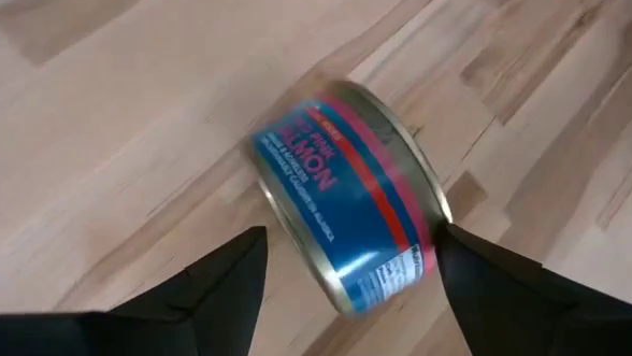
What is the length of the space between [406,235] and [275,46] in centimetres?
13.3

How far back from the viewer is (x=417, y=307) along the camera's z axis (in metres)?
0.189

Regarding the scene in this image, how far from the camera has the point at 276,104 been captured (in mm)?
185

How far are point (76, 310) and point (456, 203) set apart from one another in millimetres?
199

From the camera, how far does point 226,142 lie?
0.579 ft

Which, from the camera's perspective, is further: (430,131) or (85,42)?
(430,131)

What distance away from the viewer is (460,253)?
89mm

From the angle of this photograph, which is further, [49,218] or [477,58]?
[477,58]

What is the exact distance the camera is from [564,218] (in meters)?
0.221

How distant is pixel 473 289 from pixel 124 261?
14.7 cm

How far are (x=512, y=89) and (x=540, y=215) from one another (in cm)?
8.3

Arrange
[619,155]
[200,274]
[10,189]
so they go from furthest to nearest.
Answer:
[619,155], [10,189], [200,274]

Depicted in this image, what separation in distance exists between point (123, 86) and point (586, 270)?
0.292 meters

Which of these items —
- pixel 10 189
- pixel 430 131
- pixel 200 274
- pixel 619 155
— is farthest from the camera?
pixel 619 155

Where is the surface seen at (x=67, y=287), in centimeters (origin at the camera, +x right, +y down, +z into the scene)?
(-10.9, 4.8, 15.3)

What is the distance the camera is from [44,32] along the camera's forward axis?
0.163m

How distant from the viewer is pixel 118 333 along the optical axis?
4.1cm

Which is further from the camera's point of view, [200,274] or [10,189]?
[10,189]

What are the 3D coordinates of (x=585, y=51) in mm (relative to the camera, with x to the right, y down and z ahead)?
(194, -92, 245)

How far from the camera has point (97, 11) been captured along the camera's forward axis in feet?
0.556

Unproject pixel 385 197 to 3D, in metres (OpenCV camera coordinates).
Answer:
(0.020, 0.006, 0.100)

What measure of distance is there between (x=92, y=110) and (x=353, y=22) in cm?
14.4

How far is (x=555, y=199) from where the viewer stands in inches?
8.70
